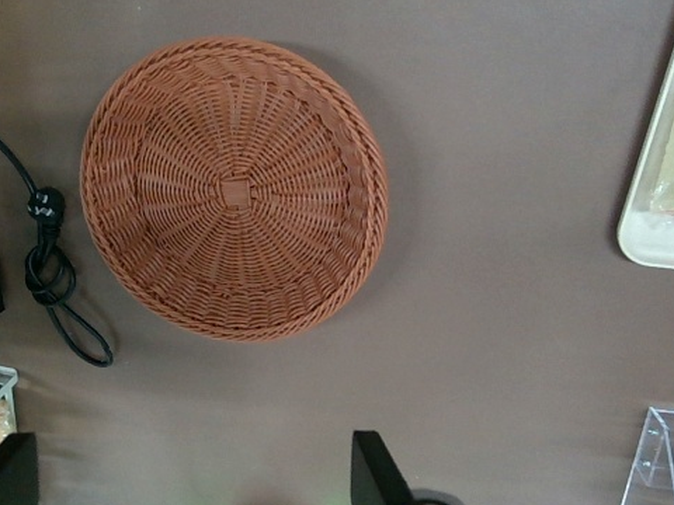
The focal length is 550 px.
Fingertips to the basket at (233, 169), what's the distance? 0.387 m
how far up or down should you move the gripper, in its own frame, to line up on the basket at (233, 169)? 0.059 m up
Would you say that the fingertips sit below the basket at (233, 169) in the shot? yes
